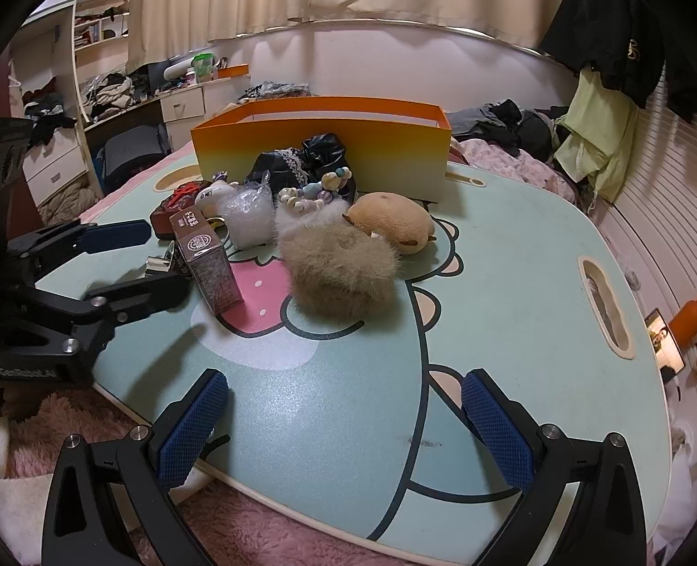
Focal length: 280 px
(1) Please tell me the depth of the spot at (155,263) as seen from the camera.
a) 10 inches b) 20 inches c) 5 inches d) 40 inches
Solution: c
(2) Depth reading at the spot at (490,431) in inches? Roughly is fine.
Solution: 3 inches
(3) Tell me how far it is between the spot at (238,379) and the spot at (512,292).
a) 13 inches b) 26 inches c) 6 inches
Solution: c
(4) Camera-to-spot at (512,292) range?
a) 3 inches b) 6 inches c) 11 inches
Solution: b
(5) Estimate the distance between the camera and the spot at (254,493). Report lengths in inches. Roughly is fine.
Solution: 3 inches
(6) Estimate the camera's range to the spot at (520,151).
a) 15 inches b) 141 inches c) 67 inches d) 32 inches
Solution: d
